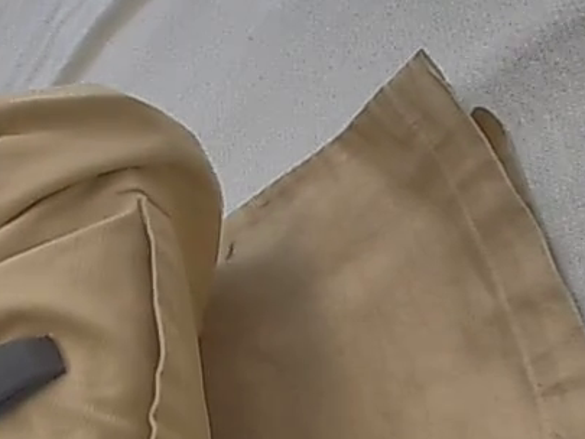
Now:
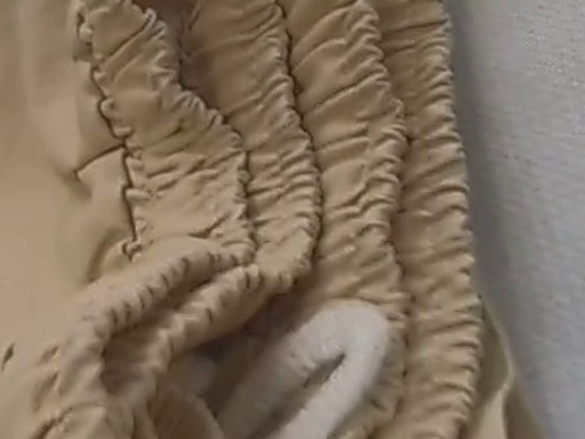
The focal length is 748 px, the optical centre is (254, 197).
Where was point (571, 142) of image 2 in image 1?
out of view
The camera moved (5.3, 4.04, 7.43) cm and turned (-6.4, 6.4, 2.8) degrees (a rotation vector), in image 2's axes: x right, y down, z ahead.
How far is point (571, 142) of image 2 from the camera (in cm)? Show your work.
In image 1: out of view, so can't triangulate
Estimated depth ≈ 11.1 cm
